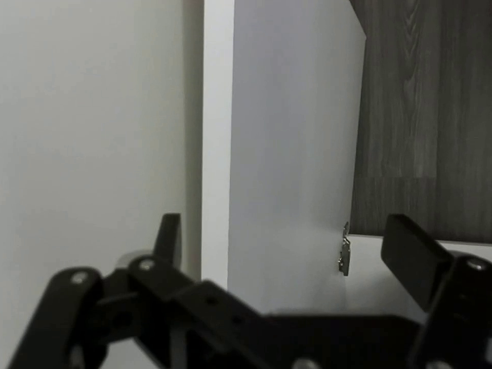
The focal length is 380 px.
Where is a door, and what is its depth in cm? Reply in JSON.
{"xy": [216, 154], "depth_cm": 22.4}
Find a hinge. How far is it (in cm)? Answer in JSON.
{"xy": [345, 250], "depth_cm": 85.7}
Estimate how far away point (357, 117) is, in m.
0.962
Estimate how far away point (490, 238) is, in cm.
89.8
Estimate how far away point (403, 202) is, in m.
0.978
